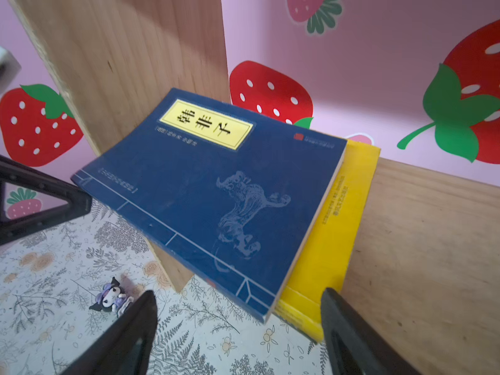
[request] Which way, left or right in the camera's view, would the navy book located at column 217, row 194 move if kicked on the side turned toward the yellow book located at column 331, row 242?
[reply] left
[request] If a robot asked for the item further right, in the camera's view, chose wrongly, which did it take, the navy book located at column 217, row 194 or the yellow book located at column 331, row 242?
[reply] the navy book
